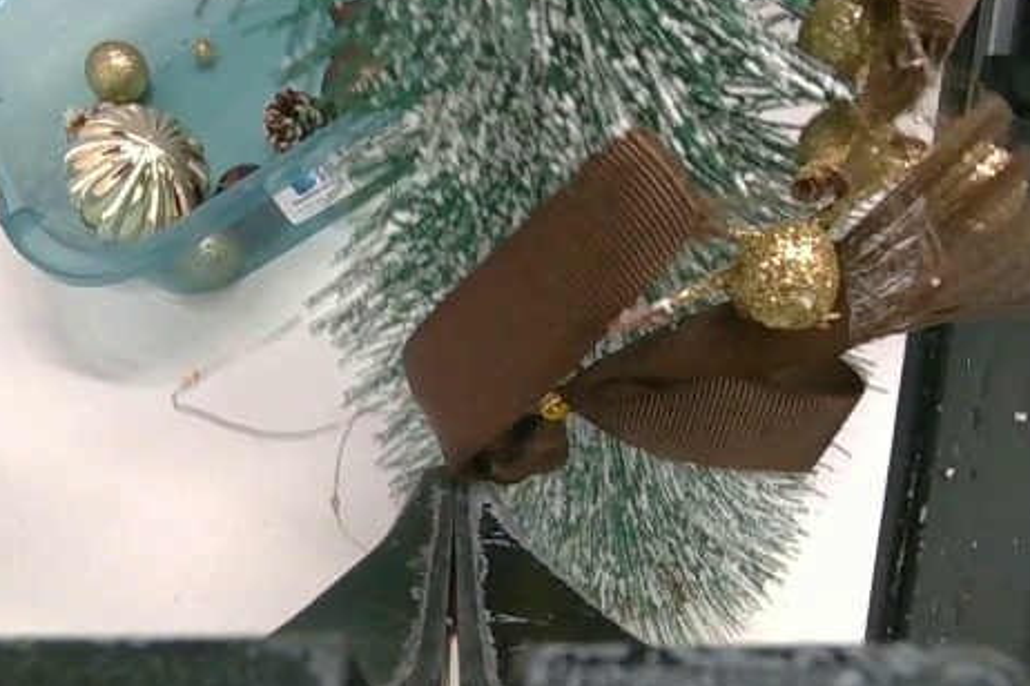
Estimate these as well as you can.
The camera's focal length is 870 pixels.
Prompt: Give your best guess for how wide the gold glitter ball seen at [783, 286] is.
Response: 0.6 inches

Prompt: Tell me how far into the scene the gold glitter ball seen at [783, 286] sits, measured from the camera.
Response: 4.8 inches

